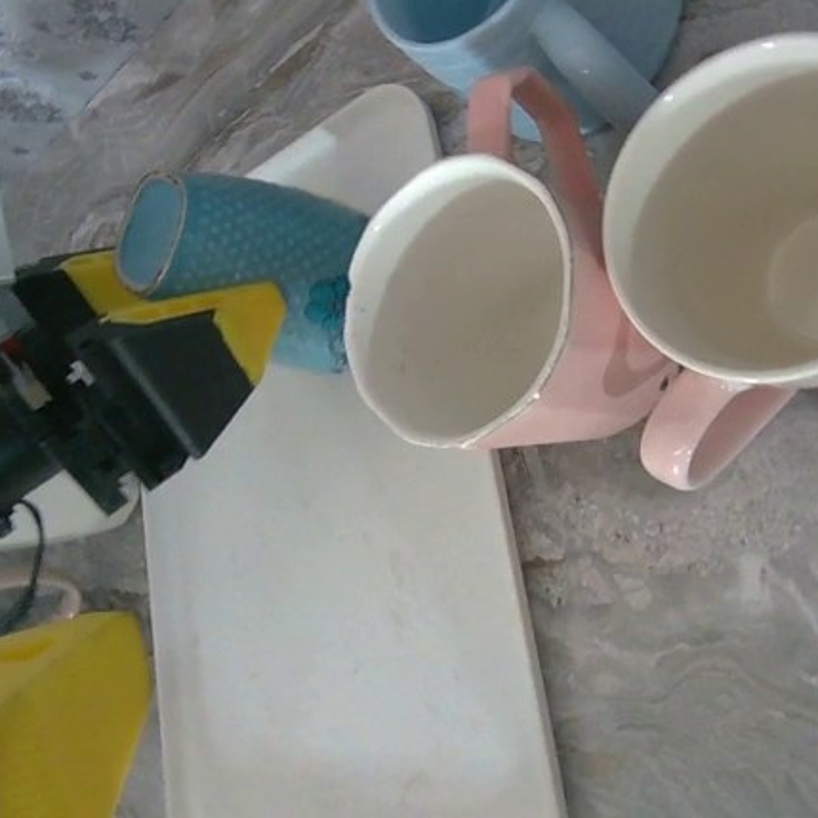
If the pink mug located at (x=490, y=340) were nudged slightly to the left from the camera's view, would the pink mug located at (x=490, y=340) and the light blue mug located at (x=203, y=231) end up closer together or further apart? closer together
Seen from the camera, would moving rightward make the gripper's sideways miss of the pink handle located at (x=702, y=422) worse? no
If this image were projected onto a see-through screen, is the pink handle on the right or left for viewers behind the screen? left
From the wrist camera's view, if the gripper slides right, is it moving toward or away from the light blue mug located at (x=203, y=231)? away from
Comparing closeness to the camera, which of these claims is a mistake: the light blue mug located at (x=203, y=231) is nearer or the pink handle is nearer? the light blue mug is nearer
